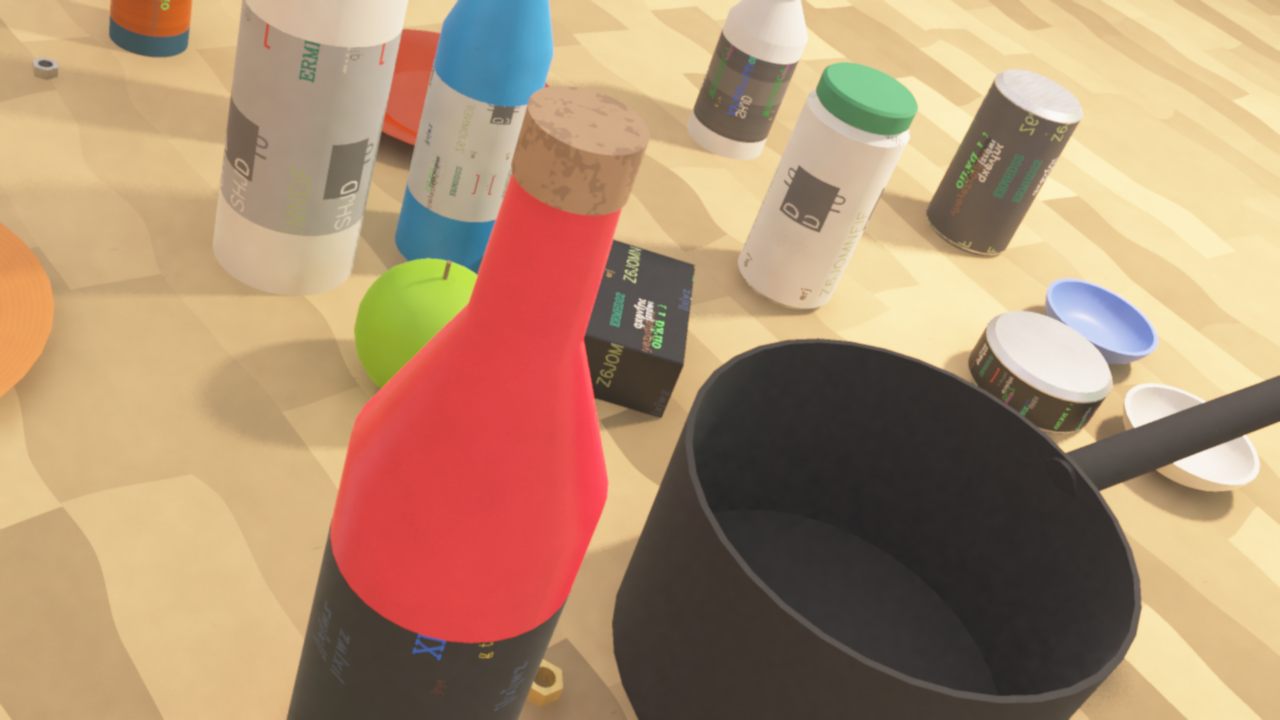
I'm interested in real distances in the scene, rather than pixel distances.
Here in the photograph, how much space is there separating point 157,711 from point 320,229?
0.891ft

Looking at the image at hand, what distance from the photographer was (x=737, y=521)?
2.175ft

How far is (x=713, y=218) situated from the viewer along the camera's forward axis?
0.89m

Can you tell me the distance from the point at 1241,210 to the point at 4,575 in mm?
1053

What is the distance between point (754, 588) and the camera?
47.7cm

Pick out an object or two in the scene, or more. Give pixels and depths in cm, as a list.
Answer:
- nut (552,679): 55.4 cm
- jar (827,185): 77.2 cm

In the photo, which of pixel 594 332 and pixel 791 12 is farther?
pixel 791 12

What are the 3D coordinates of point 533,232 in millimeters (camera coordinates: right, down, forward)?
(-26, -31, 315)

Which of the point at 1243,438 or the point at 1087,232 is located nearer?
the point at 1243,438

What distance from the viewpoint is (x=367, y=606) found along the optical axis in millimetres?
373

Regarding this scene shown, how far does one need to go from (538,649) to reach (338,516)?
74 millimetres

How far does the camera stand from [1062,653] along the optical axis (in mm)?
580

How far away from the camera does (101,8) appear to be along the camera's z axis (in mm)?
861

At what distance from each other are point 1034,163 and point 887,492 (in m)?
0.35

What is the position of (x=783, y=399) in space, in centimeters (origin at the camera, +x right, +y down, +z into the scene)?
(6.8, 1.9, 62.4)

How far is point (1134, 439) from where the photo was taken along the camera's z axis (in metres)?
0.61

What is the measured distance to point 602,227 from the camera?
31.7 centimetres

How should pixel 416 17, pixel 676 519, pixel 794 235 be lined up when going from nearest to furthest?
1. pixel 676 519
2. pixel 794 235
3. pixel 416 17
